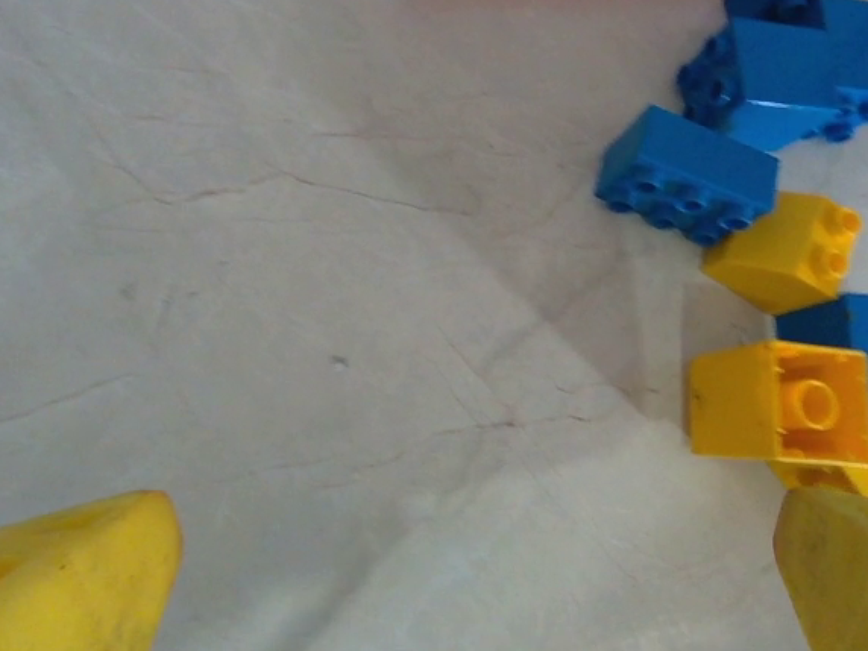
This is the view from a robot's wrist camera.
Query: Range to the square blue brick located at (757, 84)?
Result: 19.3cm.
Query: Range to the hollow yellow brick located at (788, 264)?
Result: 18.6cm.
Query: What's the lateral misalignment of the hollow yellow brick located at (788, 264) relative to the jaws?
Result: Right by 9.9cm.
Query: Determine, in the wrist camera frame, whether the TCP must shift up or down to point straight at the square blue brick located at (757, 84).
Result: Up.
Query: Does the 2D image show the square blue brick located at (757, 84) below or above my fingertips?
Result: Above.
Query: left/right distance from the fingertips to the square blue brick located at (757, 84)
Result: Right by 9.3cm.
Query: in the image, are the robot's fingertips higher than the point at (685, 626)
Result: Yes.
